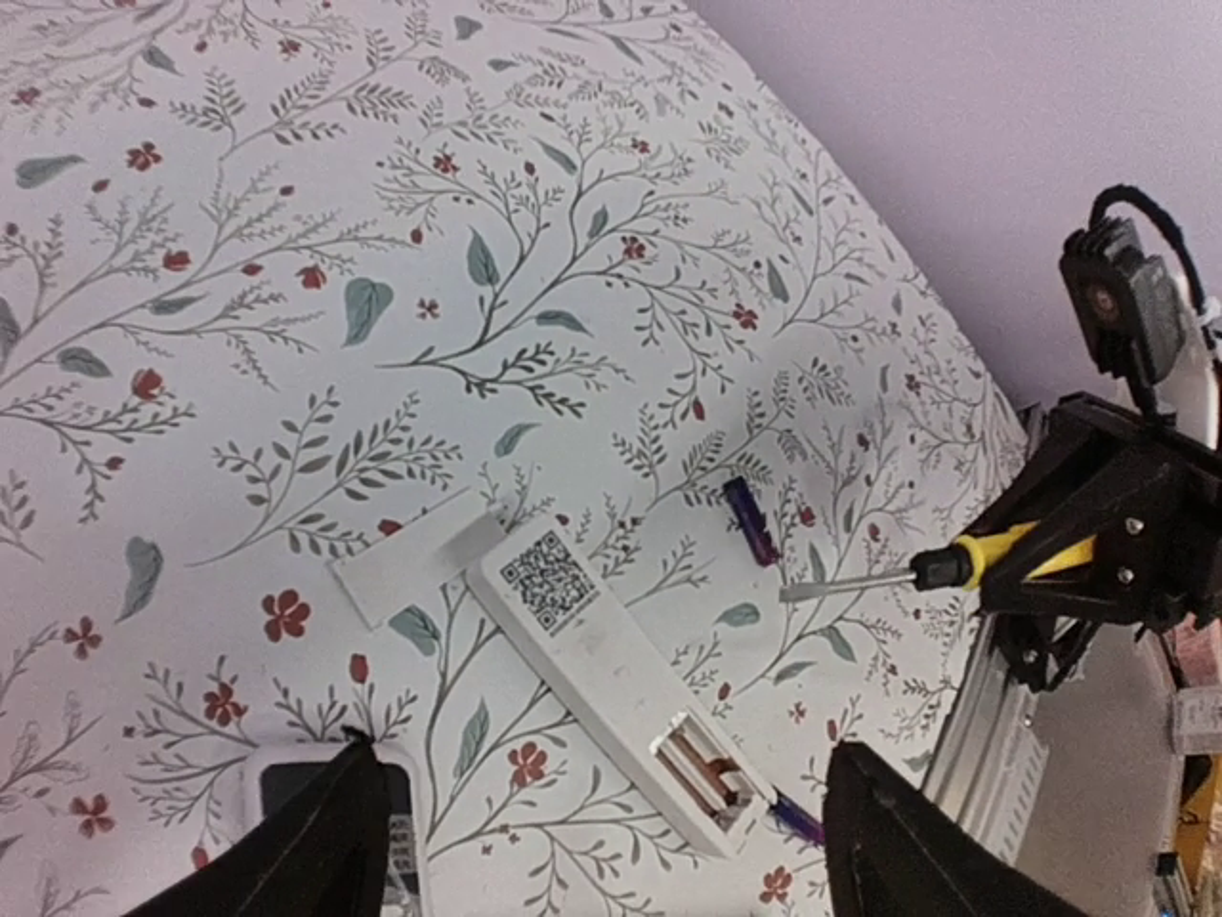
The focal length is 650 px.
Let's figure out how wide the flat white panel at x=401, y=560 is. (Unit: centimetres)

2.3 cm.

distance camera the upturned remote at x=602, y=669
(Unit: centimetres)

21.2 cm.

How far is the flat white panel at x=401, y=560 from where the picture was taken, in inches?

8.3 in.

